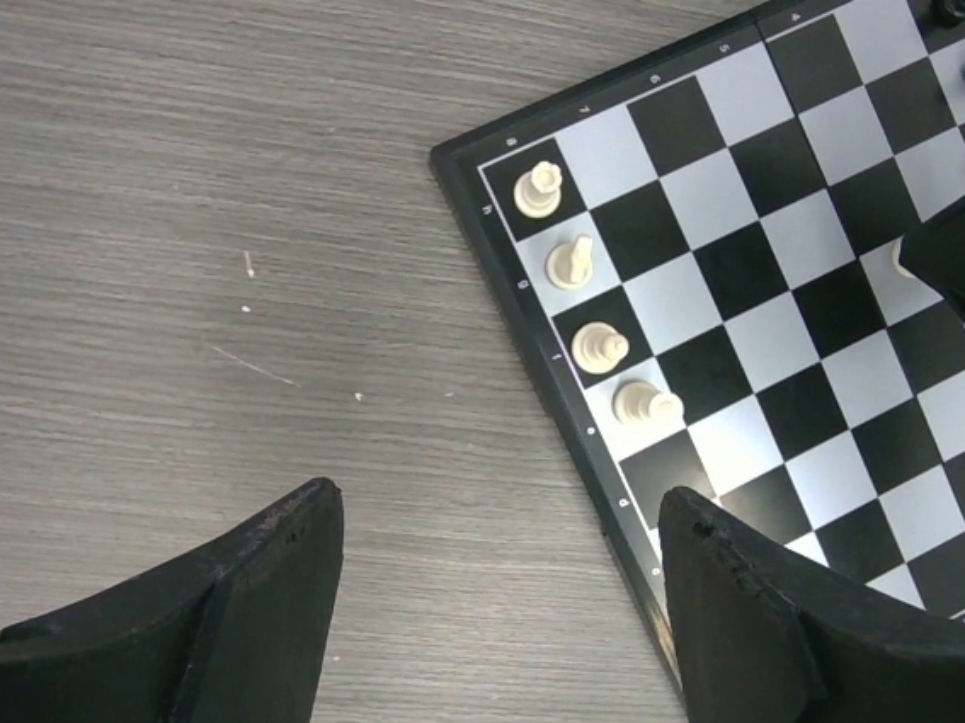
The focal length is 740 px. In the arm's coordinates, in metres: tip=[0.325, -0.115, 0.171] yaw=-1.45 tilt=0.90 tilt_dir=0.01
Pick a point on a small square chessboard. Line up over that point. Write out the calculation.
Small square chessboard: at (758, 152)
Where the gripper would land: (451, 462)
Offset right in the picture ≈ 0.121 m
Offset up in the picture ≈ 0.125 m
Picture right, in the arm's axes = (cos(yaw), sin(yaw)) = (cos(-1.45), sin(-1.45)) = (0.121, -0.993)
Picture up, in the arm's axes = (-sin(yaw), cos(yaw)) = (0.993, 0.121)
Move = offset right · picture right + offset up · picture up = 0.121 · (0.121, -0.993) + 0.125 · (0.993, 0.121) = (0.139, -0.105) m
Target = tip + move = (0.325, -0.115) + (0.139, -0.105) = (0.464, -0.220) m
Length of the move = √(0.139² + (-0.105)²) = 0.174 m
Lined up already (within 0.02 m)? 0.174 ≥ 0.02, so no
